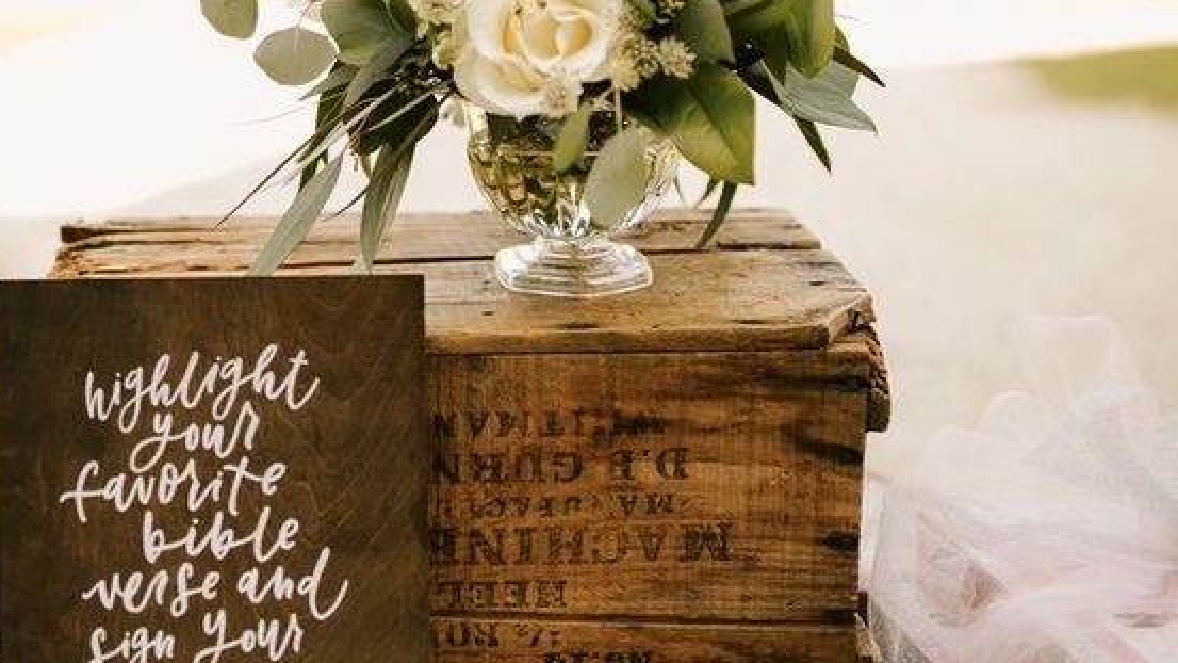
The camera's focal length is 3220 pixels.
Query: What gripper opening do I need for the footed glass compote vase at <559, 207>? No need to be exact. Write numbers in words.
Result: Ten centimetres
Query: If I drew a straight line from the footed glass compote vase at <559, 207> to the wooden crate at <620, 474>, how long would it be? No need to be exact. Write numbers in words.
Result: Thirteen centimetres
